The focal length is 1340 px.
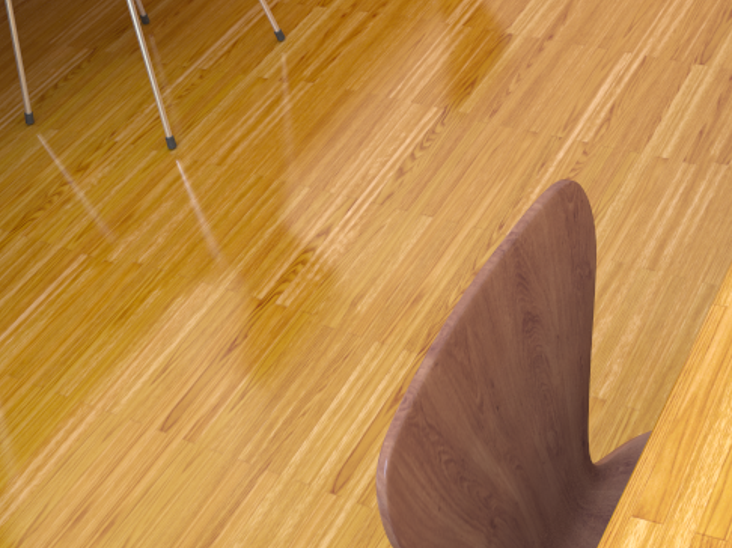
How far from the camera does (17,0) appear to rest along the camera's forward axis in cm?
327

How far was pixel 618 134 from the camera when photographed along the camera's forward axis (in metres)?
2.39

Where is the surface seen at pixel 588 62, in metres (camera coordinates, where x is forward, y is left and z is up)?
(2.60, -0.44, 0.42)

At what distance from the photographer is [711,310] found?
1120 mm

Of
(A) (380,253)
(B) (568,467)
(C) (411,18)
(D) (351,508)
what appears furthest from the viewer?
(C) (411,18)

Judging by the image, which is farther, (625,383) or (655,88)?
(655,88)

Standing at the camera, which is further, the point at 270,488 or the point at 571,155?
the point at 571,155

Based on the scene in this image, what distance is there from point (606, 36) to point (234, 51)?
794 mm

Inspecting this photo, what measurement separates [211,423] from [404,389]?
0.29 meters

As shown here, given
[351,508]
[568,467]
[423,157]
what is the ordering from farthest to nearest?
[423,157]
[351,508]
[568,467]

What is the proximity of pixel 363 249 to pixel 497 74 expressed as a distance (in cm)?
56

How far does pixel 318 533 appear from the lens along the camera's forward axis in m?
1.81

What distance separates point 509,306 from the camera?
3.63ft

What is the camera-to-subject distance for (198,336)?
2.18 metres

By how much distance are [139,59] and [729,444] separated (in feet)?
7.08

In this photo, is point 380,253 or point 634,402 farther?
point 380,253

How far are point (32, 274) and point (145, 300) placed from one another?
25 cm

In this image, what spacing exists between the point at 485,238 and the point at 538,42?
0.63 m

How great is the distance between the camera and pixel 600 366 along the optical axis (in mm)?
1948

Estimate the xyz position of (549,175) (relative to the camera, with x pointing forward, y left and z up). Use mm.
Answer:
(2334, -322, 174)

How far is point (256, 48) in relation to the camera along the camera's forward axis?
9.43 ft

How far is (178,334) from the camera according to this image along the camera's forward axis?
2.19 metres

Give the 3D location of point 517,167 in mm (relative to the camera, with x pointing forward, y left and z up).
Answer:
(2370, -270, 189)
